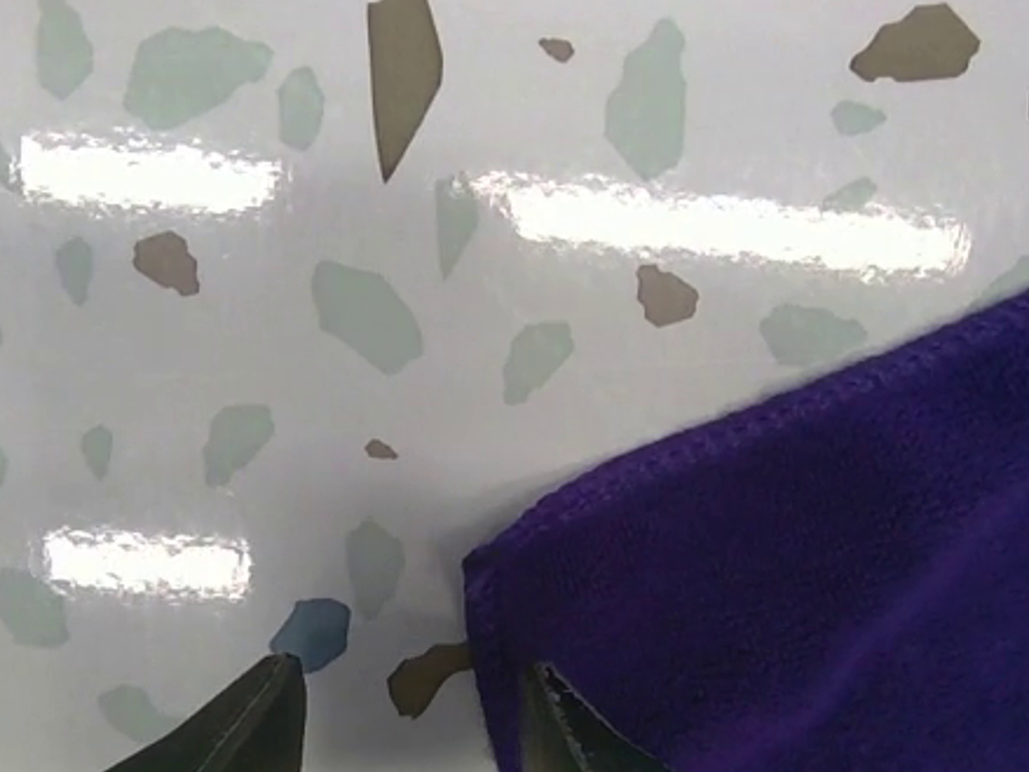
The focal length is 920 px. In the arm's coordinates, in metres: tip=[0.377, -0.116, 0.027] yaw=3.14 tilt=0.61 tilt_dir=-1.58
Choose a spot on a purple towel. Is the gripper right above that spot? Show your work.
Purple towel: pixel (882, 601)
Spot straight below the gripper: (409, 648)
Gap right in the image ≈ 0.083 m
Gap up in the image ≈ 0.009 m
Image right, in the arm's axes = (cos(yaw), sin(yaw)) = (cos(3.14), sin(3.14)) = (-1.000, 0.002)
Image up, in the arm's axes = (-sin(yaw), cos(yaw)) = (-0.002, -1.000)
Move = gap right * image right + gap up * image up = 0.083 * (-1.000, 0.002) + 0.009 * (-0.002, -1.000) = (-0.083, -0.009) m
New position = tip + move = (0.377, -0.116) + (-0.083, -0.009) = (0.294, -0.125) m
Length of the move = sqrt((-0.083)^2 + (-0.009)^2) = 0.083 m
Lined up (within 0.02 m)? 0.083 >= 0.02, so no
